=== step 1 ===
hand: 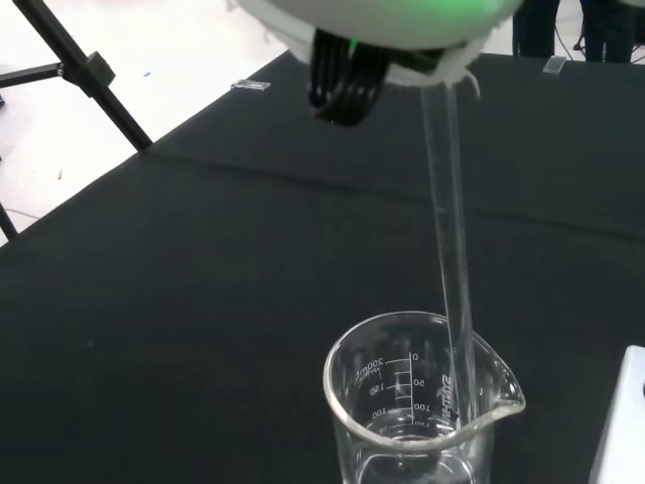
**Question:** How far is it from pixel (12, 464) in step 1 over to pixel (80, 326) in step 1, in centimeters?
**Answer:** About 10.6 cm.

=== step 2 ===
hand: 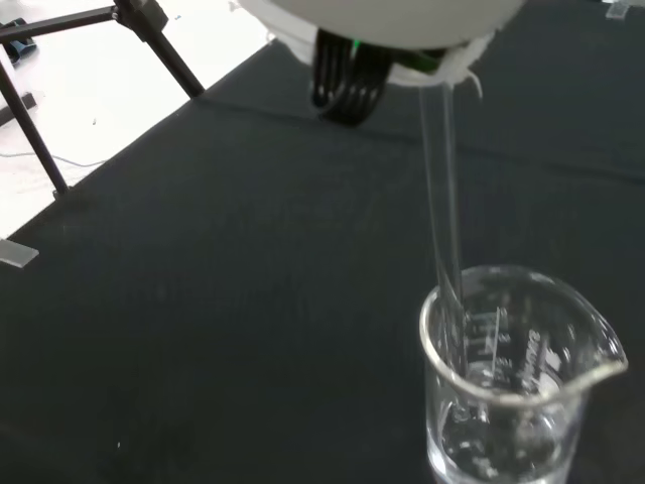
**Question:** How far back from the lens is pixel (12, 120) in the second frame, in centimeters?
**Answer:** About 227.0 cm.

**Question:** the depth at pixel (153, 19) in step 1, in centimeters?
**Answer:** About 356.1 cm.

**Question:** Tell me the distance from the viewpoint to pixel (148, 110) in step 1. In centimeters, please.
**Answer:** About 253.7 cm.

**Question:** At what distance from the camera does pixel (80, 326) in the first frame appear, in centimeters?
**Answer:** About 42.2 cm.

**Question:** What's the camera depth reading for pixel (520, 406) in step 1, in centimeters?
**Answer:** About 22.5 cm.

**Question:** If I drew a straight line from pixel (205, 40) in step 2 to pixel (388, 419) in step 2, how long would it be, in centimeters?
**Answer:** About 252.1 cm.

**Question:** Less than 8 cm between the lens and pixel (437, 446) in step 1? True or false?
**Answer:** False.

